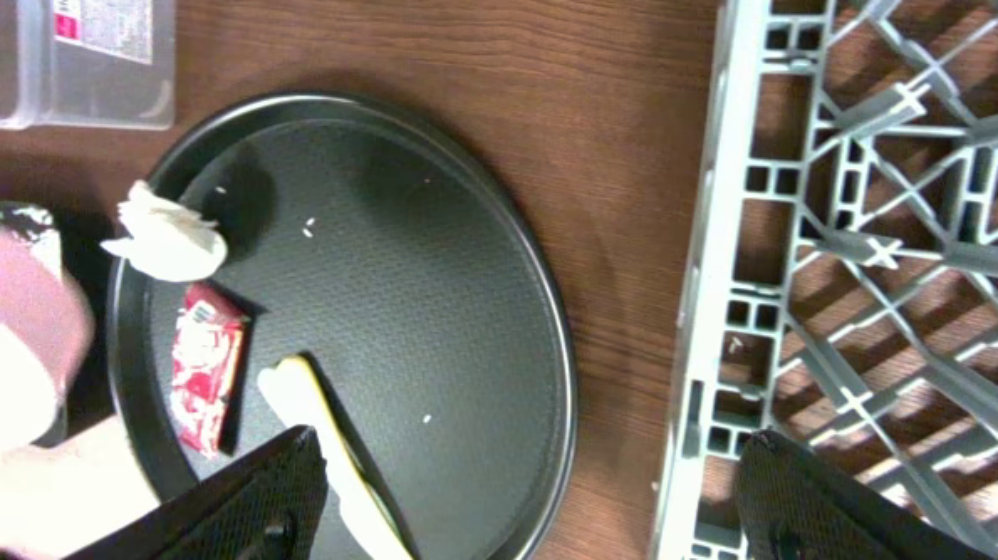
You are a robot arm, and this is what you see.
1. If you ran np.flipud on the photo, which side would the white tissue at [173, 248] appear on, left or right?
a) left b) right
a)
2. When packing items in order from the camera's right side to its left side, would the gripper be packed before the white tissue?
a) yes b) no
a)
